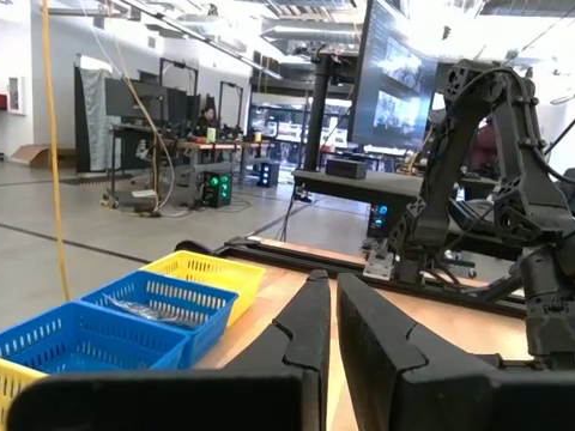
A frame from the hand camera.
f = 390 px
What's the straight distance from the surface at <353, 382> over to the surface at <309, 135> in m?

Taking depth into account, the surface at <353, 382> and the surface at <309, 135> are 1.36 meters apart.

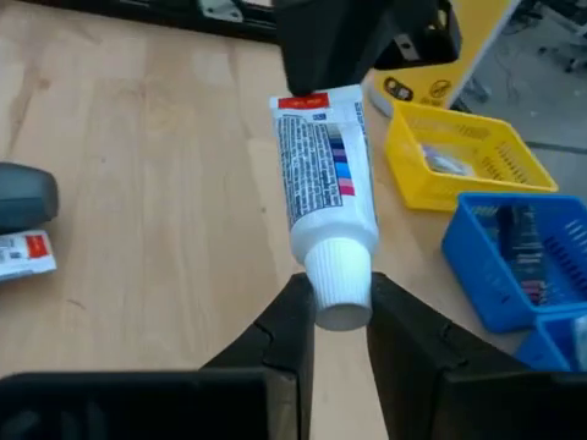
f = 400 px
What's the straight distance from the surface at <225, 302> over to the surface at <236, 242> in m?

Taking depth into account, the surface at <225, 302> and the surface at <236, 242> are 0.05 meters apart.

